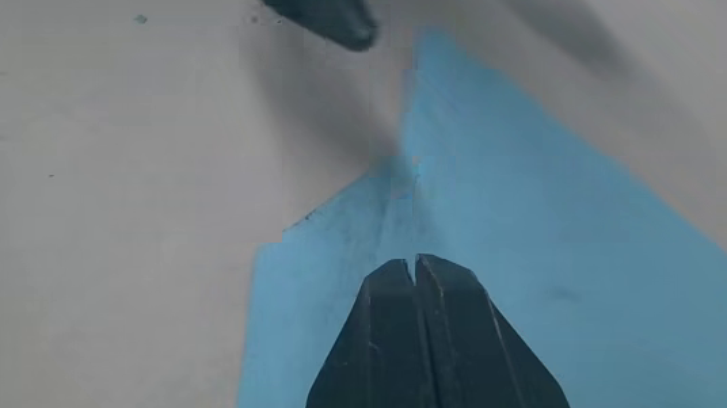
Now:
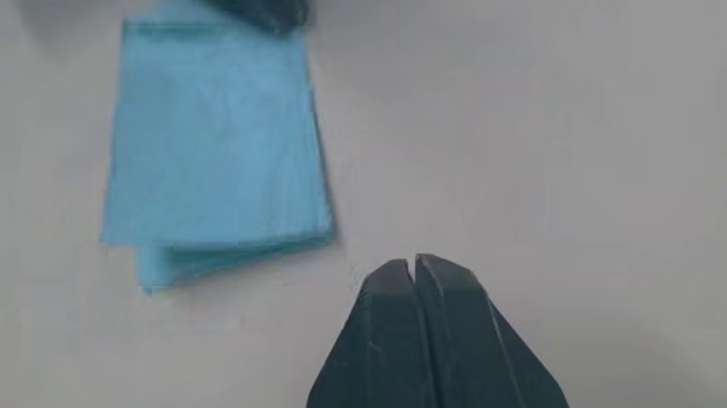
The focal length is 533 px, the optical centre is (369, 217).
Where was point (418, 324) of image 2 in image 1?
on the gripper
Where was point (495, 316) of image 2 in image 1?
on the gripper
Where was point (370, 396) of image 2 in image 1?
on the gripper
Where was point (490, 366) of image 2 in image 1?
on the gripper
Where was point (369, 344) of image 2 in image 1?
on the gripper
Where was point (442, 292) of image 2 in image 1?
on the gripper
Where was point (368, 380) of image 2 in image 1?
on the gripper
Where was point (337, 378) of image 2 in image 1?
on the gripper
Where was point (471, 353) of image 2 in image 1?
on the gripper
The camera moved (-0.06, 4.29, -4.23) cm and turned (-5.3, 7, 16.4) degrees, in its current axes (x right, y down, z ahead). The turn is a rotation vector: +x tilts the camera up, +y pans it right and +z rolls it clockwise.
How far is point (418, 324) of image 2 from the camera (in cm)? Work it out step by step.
Match in image 1: it moves with the camera, so can't triangulate
Estimated depth ≈ 7.1 cm
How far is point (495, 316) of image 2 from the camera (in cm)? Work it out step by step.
Match in image 1: it moves with the camera, so can't triangulate
Estimated depth ≈ 7.2 cm
